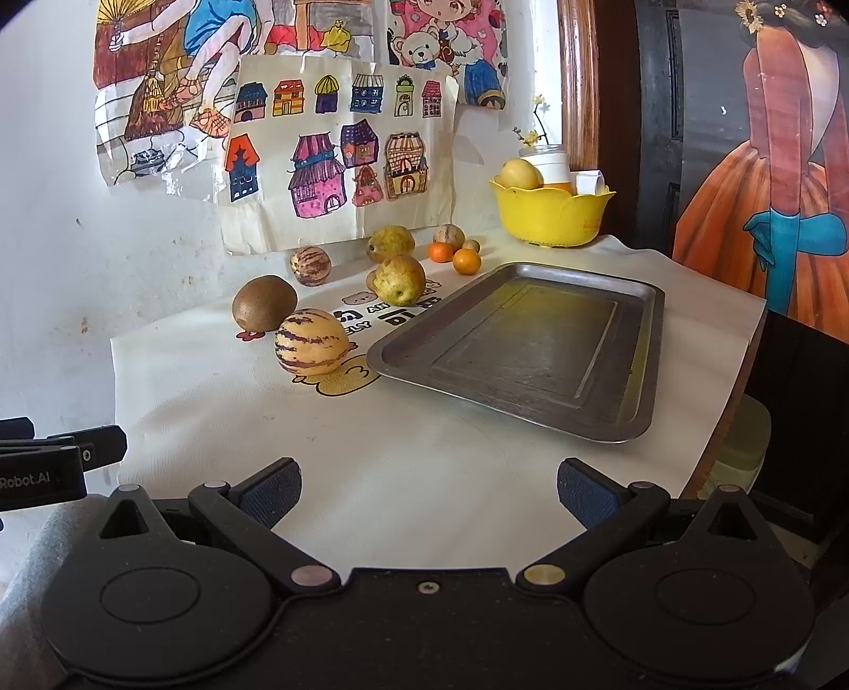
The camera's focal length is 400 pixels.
| more remote of the metal tray and the yellow bowl | yellow bowl |
| gripper opening for the large striped melon near (311,343) (centimeters) | 5.3 |
| lens-to-large striped melon near (311,343) distance (centimeters) | 26.9 |
